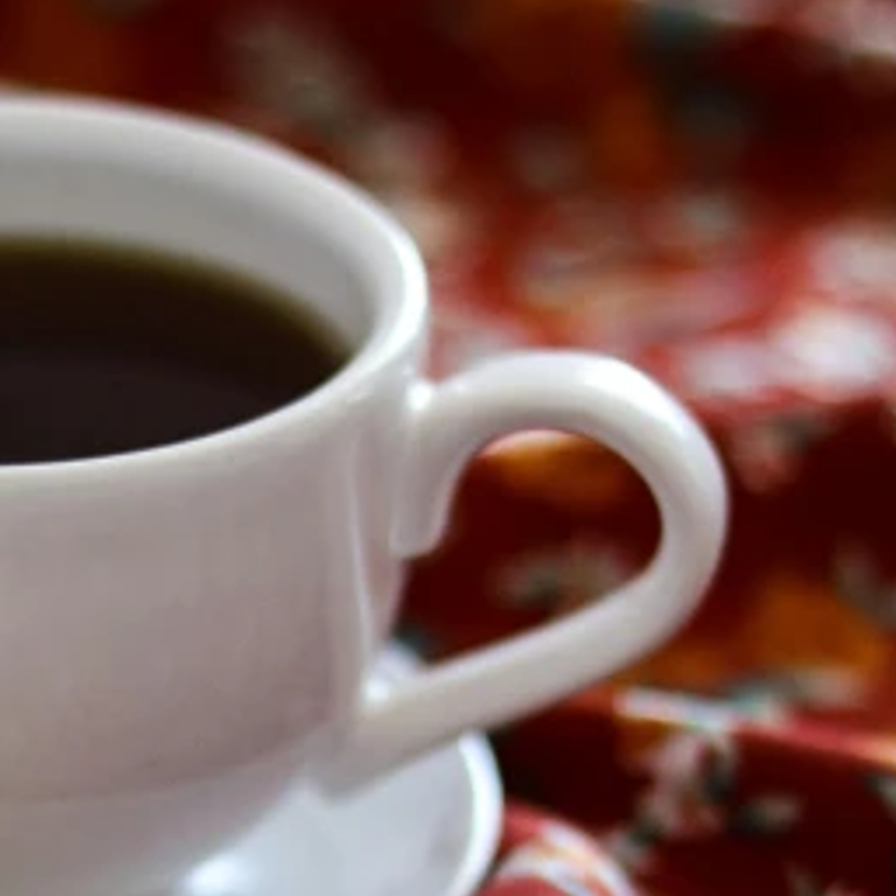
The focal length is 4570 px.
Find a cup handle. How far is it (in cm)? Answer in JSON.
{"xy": [579, 631], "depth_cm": 43.8}
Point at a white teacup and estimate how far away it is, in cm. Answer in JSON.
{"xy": [36, 589], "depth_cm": 40.0}
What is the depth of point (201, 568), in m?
0.406
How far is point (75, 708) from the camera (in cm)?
40.8
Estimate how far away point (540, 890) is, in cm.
44.0
